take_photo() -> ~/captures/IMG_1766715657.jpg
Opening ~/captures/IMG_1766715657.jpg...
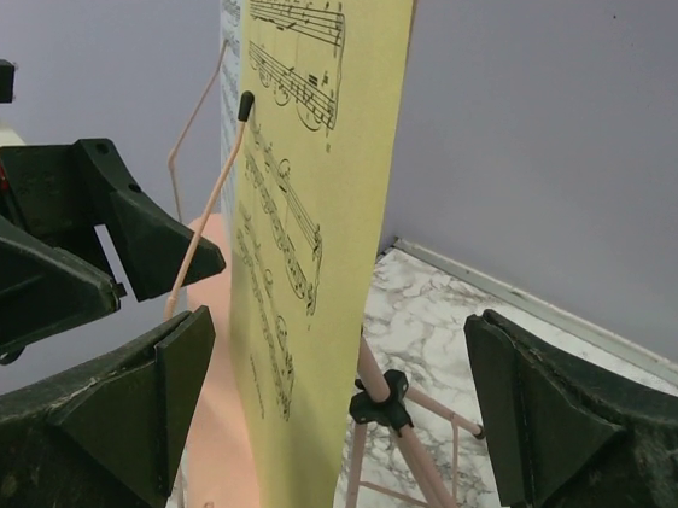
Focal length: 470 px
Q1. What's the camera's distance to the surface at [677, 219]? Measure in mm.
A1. 542

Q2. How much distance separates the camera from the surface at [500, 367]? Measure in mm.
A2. 114

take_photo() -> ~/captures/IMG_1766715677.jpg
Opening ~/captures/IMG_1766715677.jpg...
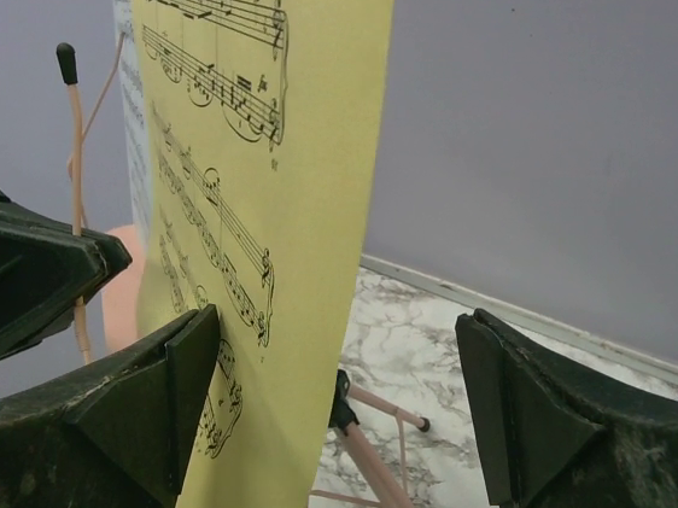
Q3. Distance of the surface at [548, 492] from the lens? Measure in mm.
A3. 79

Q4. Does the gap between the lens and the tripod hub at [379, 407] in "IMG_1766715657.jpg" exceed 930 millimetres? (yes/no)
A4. No.

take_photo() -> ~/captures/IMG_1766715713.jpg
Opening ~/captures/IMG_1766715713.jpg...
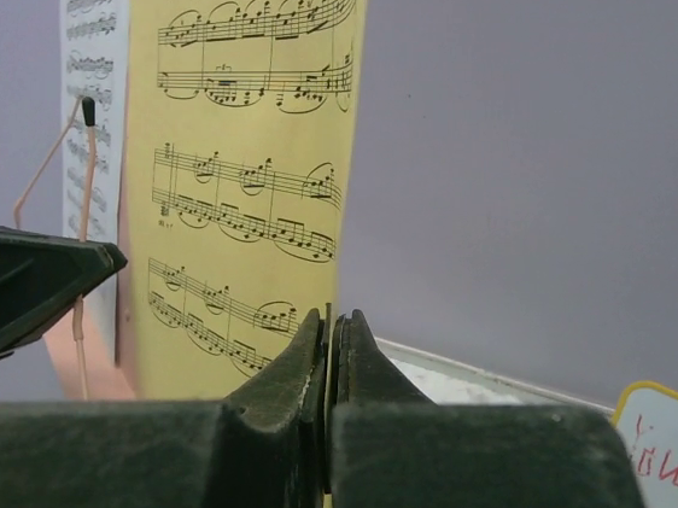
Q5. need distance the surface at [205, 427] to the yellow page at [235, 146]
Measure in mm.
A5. 159

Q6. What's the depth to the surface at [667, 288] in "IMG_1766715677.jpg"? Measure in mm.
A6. 585

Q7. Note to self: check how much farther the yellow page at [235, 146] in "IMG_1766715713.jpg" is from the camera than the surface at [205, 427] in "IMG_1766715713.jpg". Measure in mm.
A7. 147

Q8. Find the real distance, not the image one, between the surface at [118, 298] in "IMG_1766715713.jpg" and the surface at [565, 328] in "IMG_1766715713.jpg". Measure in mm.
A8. 625

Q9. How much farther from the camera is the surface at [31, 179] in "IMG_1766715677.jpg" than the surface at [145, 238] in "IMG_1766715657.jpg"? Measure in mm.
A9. 441

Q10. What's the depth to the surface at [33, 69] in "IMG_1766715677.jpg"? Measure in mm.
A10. 658

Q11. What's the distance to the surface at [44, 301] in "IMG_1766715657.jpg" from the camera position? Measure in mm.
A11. 202

